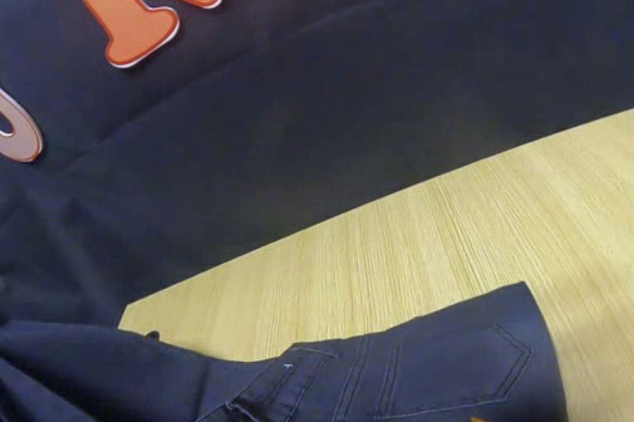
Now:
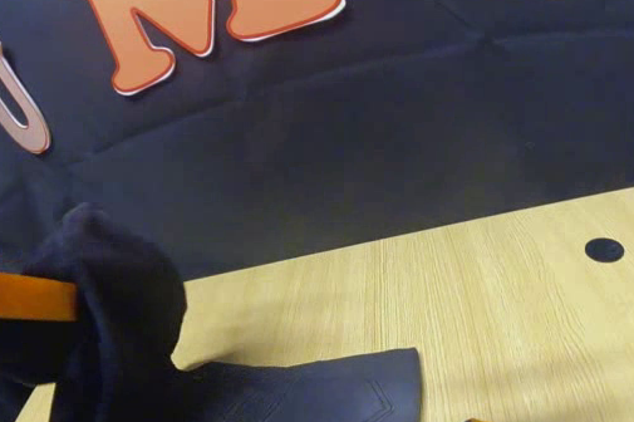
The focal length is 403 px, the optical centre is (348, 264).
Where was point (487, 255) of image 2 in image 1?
[556, 179]
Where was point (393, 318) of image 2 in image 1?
[482, 255]
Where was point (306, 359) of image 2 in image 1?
[399, 319]
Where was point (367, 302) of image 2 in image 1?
[449, 244]
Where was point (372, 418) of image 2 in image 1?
[515, 368]
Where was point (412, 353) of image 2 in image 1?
[522, 289]
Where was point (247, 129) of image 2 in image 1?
[276, 80]
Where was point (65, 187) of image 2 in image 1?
[70, 191]
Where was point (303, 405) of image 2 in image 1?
[426, 366]
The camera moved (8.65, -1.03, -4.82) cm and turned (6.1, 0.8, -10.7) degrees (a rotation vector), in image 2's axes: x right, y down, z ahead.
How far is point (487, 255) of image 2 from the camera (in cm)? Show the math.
Same point in image 1: (556, 179)
Lens distortion: too large to triangulate
Estimated depth ≈ 51.4 cm
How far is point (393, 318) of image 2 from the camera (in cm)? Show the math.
Same point in image 1: (482, 255)
Lens distortion: too large to triangulate
Estimated depth ≈ 47.2 cm
